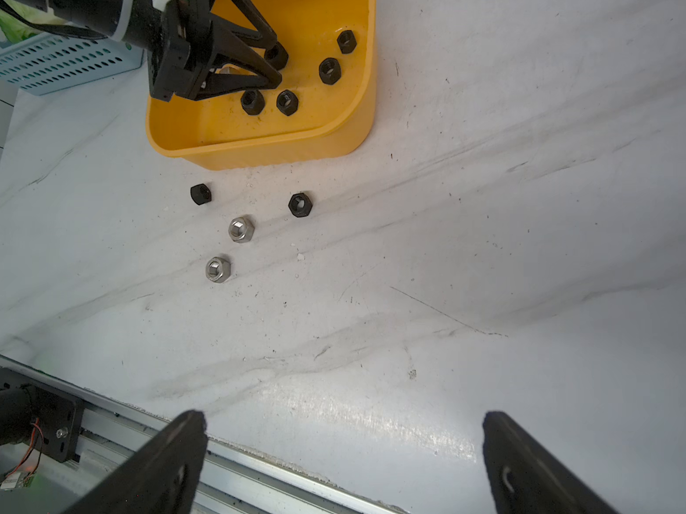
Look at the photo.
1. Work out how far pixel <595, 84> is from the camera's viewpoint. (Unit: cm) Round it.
23cm
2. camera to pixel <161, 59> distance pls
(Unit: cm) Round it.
24cm
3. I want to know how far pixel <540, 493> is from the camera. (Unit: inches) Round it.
3in
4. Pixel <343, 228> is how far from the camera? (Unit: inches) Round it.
11in
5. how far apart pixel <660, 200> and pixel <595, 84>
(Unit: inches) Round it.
4in
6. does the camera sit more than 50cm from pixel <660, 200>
no
